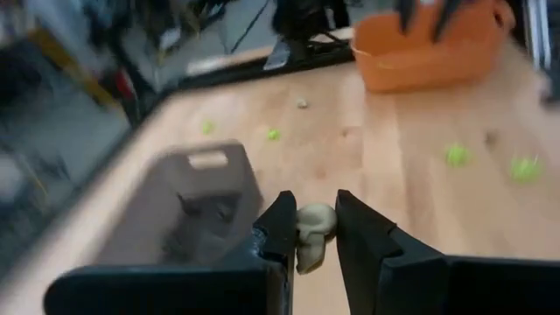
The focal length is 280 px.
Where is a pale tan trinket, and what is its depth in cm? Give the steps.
Position in the image: (312, 229)
Edges: (317, 204), (317, 268)
Span in pixels = 268 − 204 = 64 px
Physical span ≈ 2.0 cm
Depth = focal length × physical span / span in pixels = 280 × 2.0 / 64 = 8.8 cm
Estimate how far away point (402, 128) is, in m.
0.389
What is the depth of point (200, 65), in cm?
79.6
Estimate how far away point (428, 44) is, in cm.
50.3
